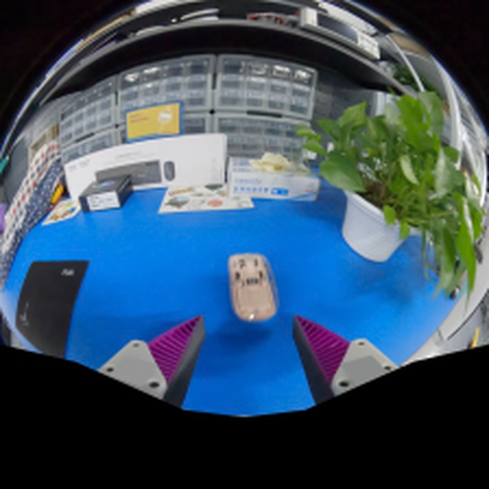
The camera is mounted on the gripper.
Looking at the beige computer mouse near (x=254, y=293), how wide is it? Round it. 6 centimeters
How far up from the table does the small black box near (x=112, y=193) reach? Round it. 6 centimeters
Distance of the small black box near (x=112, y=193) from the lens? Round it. 36 centimeters
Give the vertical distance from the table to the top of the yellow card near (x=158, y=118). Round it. 22 centimeters
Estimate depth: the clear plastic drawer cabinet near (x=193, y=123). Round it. 43 centimeters
